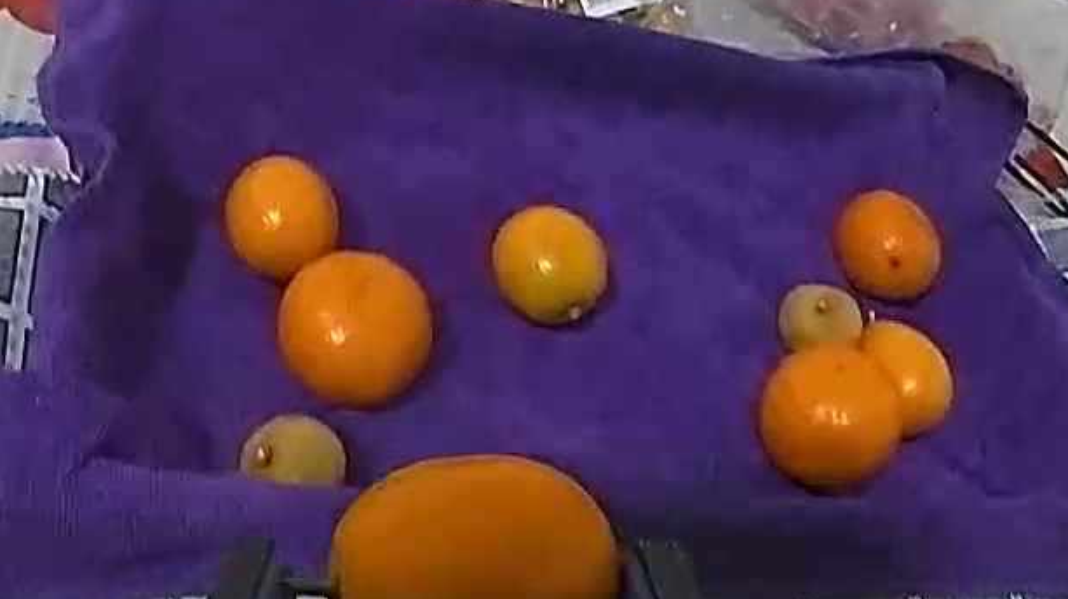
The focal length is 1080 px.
- To slide the orange near 349,317 to the horizontal centre of the photo, which way should it move, right or left?
- right
- From this camera angle, which side of the orange near 349,317 should you search to find the small dull-coloured fruit near 542,255: left or right?
- right
